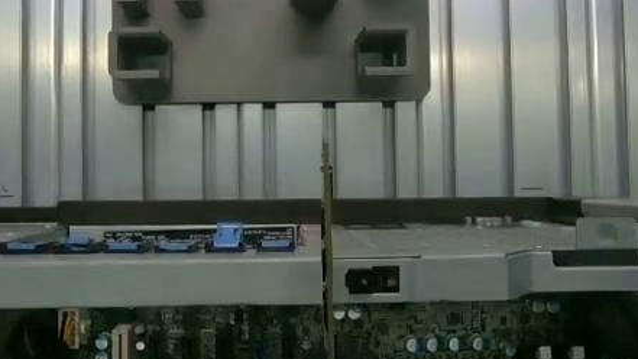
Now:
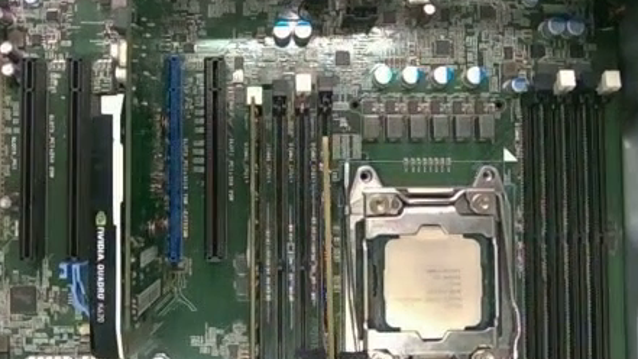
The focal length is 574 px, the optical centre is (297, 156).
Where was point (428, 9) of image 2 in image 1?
hidden
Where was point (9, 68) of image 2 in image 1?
[142, 344]
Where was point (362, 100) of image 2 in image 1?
[396, 358]
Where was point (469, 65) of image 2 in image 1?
[474, 332]
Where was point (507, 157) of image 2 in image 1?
out of view
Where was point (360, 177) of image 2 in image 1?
out of view
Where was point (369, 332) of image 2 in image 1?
out of view
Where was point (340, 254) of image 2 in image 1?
out of view
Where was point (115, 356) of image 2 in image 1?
out of view
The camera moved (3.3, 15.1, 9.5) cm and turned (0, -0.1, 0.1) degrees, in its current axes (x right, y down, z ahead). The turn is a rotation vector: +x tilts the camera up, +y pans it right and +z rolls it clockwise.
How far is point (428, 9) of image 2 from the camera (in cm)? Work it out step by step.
Match in image 1: hidden, so can't triangulate
Estimated depth ~ 25.2 cm
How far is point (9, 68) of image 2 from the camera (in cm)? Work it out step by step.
Match in image 1: (142, 344)
Lens distortion: small
With the camera's turn undone = (142, 344) rotated by (0, 0.1, -0.1) degrees = (143, 344)
Parallax in y = 344 - 68 = 276 px
Pixels from centre = 344 - 156 = 188 px
Depth = (focal length * move down - pixels from centre * move ahead) / parallax = (574 * 15.1 - 188 * 9.5) / 276 = (8667.4 - 1786) / 276 = 6881.4 / 276 = 24.9 cm
